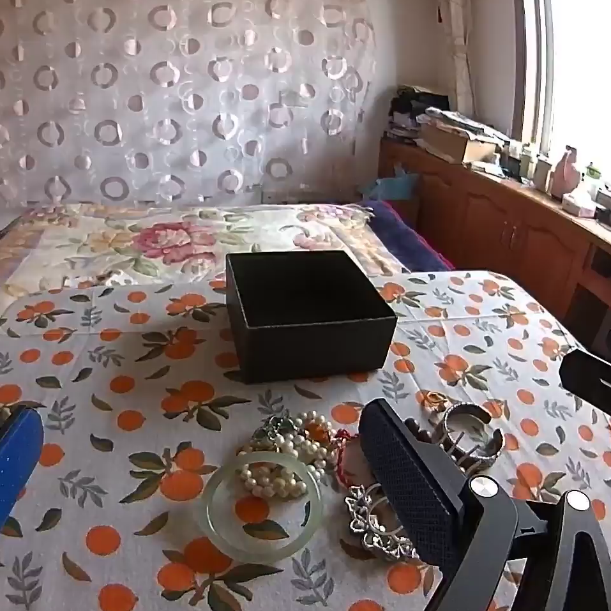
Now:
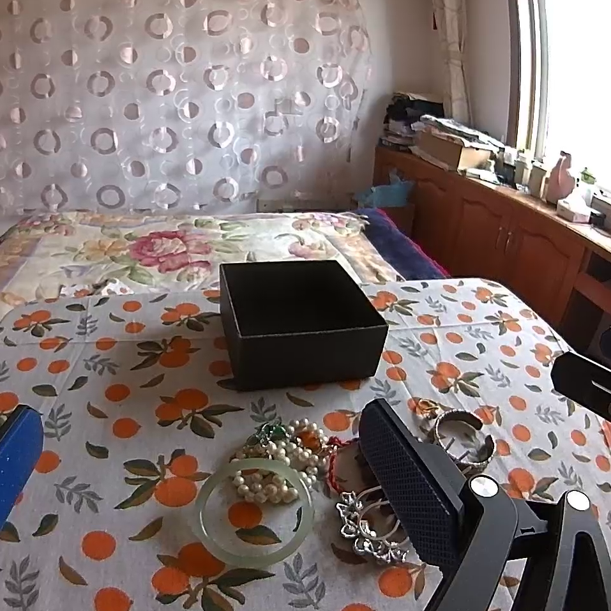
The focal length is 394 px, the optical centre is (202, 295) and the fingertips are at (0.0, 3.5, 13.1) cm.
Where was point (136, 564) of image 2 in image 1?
[141, 559]
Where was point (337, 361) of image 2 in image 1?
[345, 353]
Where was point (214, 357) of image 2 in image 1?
[220, 349]
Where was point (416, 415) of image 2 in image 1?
[424, 408]
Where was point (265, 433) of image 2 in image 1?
[273, 426]
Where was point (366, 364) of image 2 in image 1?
[375, 356]
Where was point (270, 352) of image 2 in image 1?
[277, 343]
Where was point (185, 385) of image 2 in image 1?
[191, 377]
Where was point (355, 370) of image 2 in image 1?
[363, 362]
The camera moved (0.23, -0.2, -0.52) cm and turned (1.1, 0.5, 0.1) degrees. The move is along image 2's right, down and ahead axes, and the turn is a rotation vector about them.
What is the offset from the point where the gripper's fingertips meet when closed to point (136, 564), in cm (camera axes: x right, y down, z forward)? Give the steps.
In image 1: (141, 559)
Lens distortion: too large to triangulate
Depth ≈ 18.8 cm
Right of the camera ≈ -3.9 cm
Down from the camera ≈ 15.6 cm
From the fingertips = (right, down, depth) - fingertips = (-3.9, 15.6, 18.8) - (0.0, 3.5, 13.1) = (-3.9, 12.1, 5.7) cm
Between the fingers? no
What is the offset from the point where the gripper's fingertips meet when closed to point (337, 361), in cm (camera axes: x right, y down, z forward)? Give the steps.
In image 1: (345, 353)
Lens distortion: small
With the camera's turn undone = (345, 353) rotated by (-1.1, -0.5, -0.1) degrees = (342, 360)
Disparity in x = 342 - 337 = 5 px, too small to triangulate
Depth ≈ 30.6 cm
Right of the camera ≈ 11.0 cm
Down from the camera ≈ 5.4 cm
From the fingertips = (right, down, depth) - fingertips = (11.0, 5.4, 30.6) - (0.0, 3.5, 13.1) = (11.0, 1.9, 17.5) cm
Between the fingers? no
